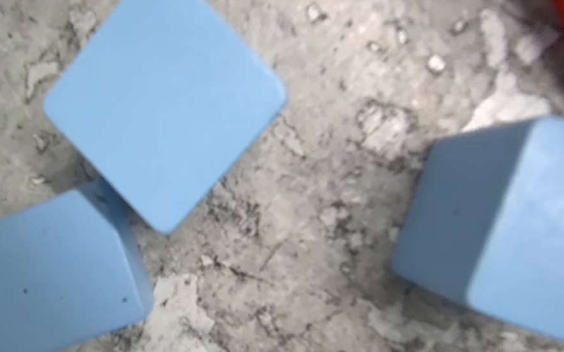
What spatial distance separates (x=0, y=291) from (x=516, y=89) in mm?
111

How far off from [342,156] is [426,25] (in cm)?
2.9

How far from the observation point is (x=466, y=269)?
7.9cm

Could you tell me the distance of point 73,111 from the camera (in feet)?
0.202

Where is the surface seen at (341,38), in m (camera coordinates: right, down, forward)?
(0.011, -0.026, 0.099)

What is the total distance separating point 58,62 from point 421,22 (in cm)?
7.6

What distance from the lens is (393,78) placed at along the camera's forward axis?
0.331 feet

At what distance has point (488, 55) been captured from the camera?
10.5cm

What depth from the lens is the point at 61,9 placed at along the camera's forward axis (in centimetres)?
8.8

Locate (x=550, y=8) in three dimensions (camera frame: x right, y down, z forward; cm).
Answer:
(5.1, -3.1, 10.8)

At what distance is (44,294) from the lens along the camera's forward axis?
0.073 meters

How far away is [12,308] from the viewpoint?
7.2 cm

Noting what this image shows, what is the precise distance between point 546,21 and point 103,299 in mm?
103

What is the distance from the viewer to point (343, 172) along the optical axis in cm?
9.9

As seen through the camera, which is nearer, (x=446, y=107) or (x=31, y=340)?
(x=31, y=340)

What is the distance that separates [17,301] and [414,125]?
8.8cm

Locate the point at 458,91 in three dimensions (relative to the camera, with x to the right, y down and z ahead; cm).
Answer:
(3.4, -1.5, 10.4)

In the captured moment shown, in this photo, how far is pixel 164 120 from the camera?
6.4 cm

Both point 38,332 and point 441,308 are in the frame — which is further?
point 441,308

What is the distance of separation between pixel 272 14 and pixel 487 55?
0.044 m

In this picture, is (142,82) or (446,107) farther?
(446,107)
